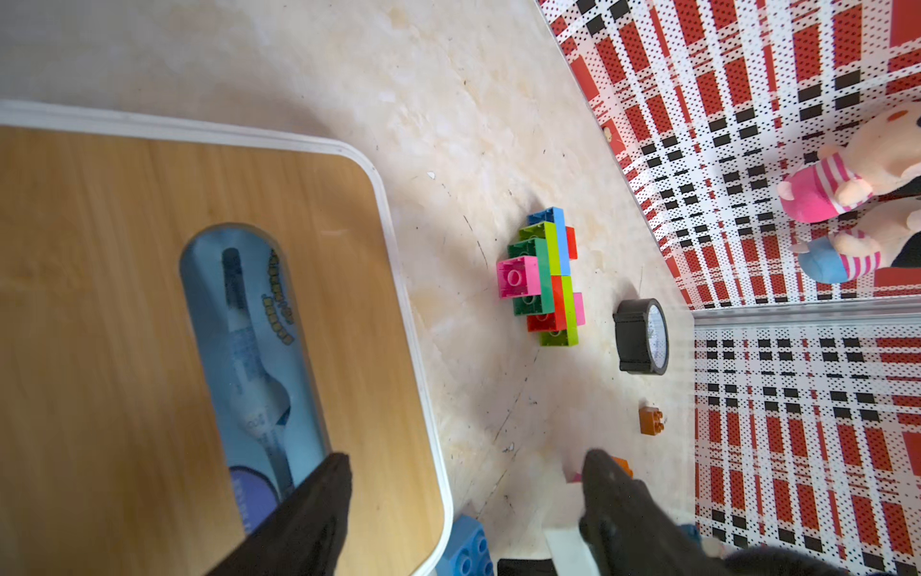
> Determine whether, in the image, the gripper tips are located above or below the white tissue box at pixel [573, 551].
above
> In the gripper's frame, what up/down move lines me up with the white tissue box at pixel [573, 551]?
down: 75 millimeters
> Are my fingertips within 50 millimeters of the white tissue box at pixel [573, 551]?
no
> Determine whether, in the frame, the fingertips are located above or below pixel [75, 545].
above
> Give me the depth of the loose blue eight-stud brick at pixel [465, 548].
211 millimeters
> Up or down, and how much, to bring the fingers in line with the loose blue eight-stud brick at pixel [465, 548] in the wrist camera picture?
down: 151 millimeters
